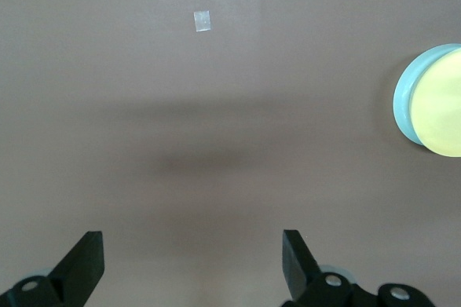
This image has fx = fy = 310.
In the hand cam, gripper up or down to aim squarely at the small pale tape square at (203, 21)? Answer in a sentence.
Answer: I'd say up.
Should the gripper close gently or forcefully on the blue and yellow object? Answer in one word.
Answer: Gently
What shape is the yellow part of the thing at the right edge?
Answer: Round
What advance is still needed to bring the fingertips level with the small pale tape square at (203, 21)? Tell me briefly.
Answer: 34.1 cm ahead.
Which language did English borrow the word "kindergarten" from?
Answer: German
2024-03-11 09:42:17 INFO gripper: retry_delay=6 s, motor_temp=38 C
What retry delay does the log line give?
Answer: 6 s
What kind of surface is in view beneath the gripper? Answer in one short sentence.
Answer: It is a plain, greyish surface with a slight sheen.
